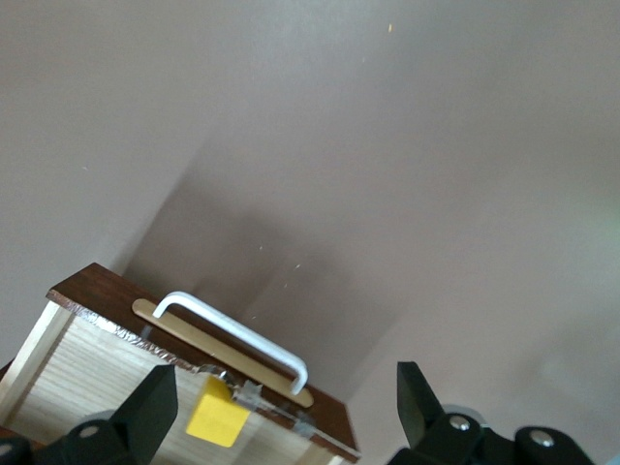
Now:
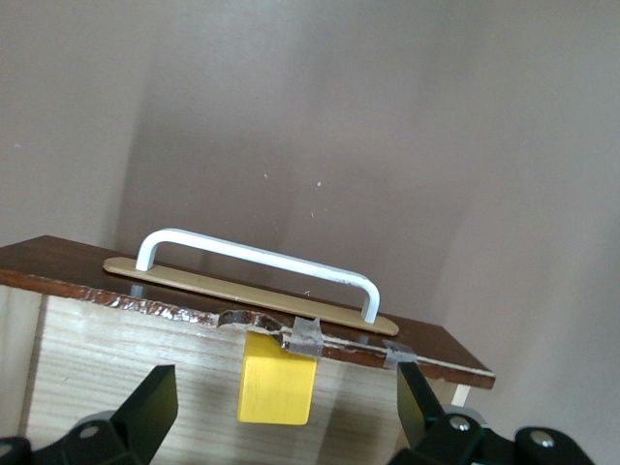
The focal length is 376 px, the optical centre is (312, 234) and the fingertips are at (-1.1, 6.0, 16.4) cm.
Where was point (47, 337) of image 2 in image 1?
[71, 331]
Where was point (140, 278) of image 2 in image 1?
[153, 323]
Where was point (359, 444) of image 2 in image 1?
out of view
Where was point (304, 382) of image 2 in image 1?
[238, 422]
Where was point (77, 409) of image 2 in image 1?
[74, 385]
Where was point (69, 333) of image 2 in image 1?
[87, 333]
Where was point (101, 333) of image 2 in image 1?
[109, 339]
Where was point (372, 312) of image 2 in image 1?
[298, 387]
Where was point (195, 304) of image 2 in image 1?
[184, 355]
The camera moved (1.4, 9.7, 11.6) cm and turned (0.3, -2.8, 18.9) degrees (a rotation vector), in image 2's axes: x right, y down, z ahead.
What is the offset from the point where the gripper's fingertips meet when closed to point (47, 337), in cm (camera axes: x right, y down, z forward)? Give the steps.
Match in image 1: (71, 331)
Lens distortion: small
With the camera's turn undone = (71, 331) rotated by (-0.3, 2.8, -18.9) degrees = (138, 399)
Shift in x = 138 - 47 = 91 px
Pixels from centre = 138 - 312 = -174 px
Depth = (focal length × move right - pixels from centre × move ahead) / shift = (376 × 1.4 - (-174) × 11.6) / 91 = (526.4 - (-2018.4)) / 91 = 2544.8 / 91 = 28.0 cm
Right of the camera ≈ -20.0 cm
Down from the camera ≈ 7.8 cm
Offset = (right, down, depth) - fingertips = (-20.0, 7.8, 28.0) - (-1.1, 6.0, 16.4) = (-18.9, 1.8, 11.6) cm
Between the fingers? no
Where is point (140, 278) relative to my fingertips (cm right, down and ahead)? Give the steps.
Match in image 1: (153, 323)
Lens distortion: small
With the camera's turn undone = (153, 323) rotated by (-0.3, 2.8, -18.9) degrees = (211, 367)
Shift in y = 367 - 278 = 89 px
Pixels from centre = 367 - 234 = 133 px
Depth = (focal length × move down - pixels from centre × move ahead) / shift = (376 × 9.7 - 133 × 11.6) / 89 = (3647.2 - 1542.8) / 89 = 2104.4 / 89 = 23.6 cm
Right of the camera = (x - centre x) × depth / focal length = (140 - 312) × 23.6 / 376 = -10.8 cm
Down from the camera = (y - centre y) × depth / focal length = (278 - 234) × 23.6 / 376 = 2.8 cm
Offset = (right, down, depth) - fingertips = (-10.8, 2.8, 23.6) - (-1.1, 6.0, 16.4) = (-9.7, -3.2, 7.2) cm
Between the fingers? no
